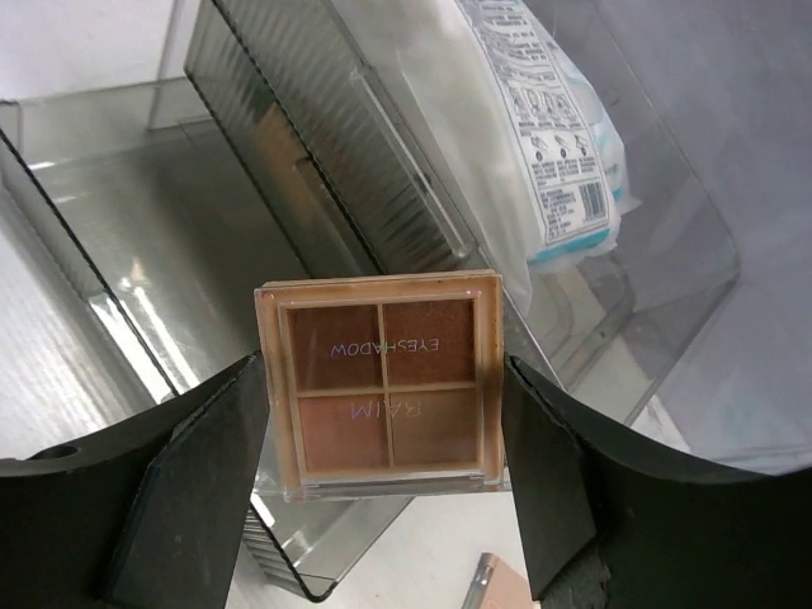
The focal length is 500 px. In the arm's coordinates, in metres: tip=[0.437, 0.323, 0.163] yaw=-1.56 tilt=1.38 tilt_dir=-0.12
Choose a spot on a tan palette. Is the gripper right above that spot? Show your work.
Tan palette: at (385, 364)
Going straight down, the gripper lands at: (385, 367)
Error right in the image ~ -0.004 m
Error up in the image ~ -0.001 m
Image right, in the arm's axes = (cos(yaw), sin(yaw)) = (cos(-1.56), sin(-1.56)) = (0.011, -1.000)
Image up, in the arm's axes = (-sin(yaw), cos(yaw)) = (1.000, 0.011)
Move = error right * image right + error up * image up = -0.004 * (0.011, -1.000) + (-0.001) * (1.000, 0.011) = (-0.001, 0.004) m
New position = tip + move = (0.437, 0.323) + (-0.001, 0.004) = (0.436, 0.327) m
Distance to move = sqrt((-0.001)**2 + 0.004**2) = 0.004 m
Lined up (within 0.02 m)? 0.004 < 0.02, so yes
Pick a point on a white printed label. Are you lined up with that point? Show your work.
White printed label: at (553, 138)
Going straight down, the gripper lands at: (385, 367)
Error right in the image ~ 0.041 m
Error up in the image ~ 0.082 m
Image right, in the arm's axes = (cos(yaw), sin(yaw)) = (cos(-1.56), sin(-1.56)) = (0.011, -1.000)
Image up, in the arm's axes = (-sin(yaw), cos(yaw)) = (1.000, 0.011)
Move = error right * image right + error up * image up = 0.041 * (0.011, -1.000) + 0.082 * (1.000, 0.011) = (0.082, -0.040) m
New position = tip + move = (0.437, 0.323) + (0.082, -0.040) = (0.519, 0.283) m
Distance to move = sqrt(0.082**2 + (-0.040)**2) = 0.091 m
Lined up (within 0.02 m)? 0.091 >= 0.02, so no
